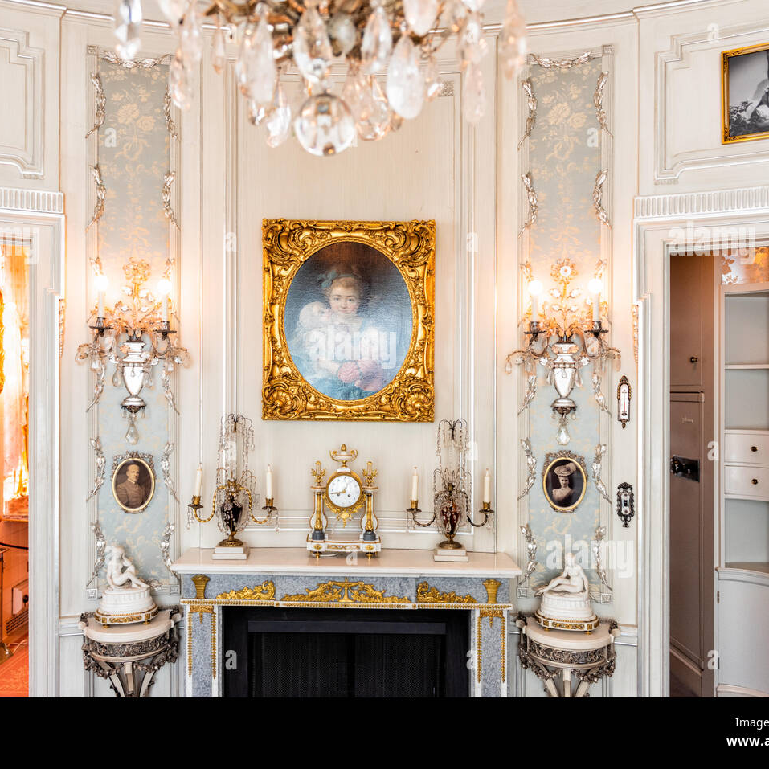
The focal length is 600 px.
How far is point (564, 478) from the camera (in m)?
2.998
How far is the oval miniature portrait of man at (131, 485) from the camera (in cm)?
303.5
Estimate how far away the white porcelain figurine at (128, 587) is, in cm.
284.8
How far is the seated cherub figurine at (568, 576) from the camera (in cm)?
281.1
